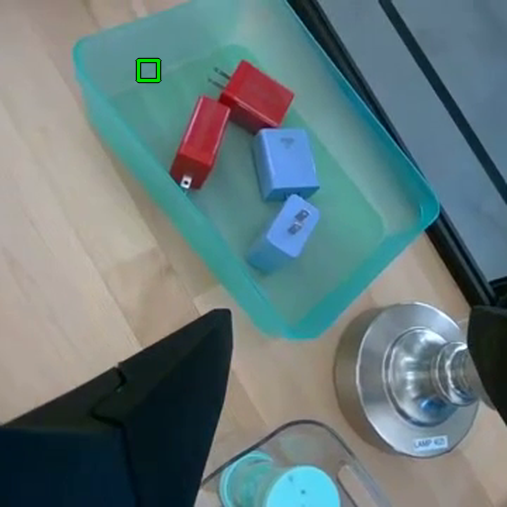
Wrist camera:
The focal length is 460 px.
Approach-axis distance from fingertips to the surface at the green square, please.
30.4 centimeters
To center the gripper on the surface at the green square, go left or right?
Left
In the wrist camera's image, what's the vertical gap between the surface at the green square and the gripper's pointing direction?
Up: 6.2 centimeters
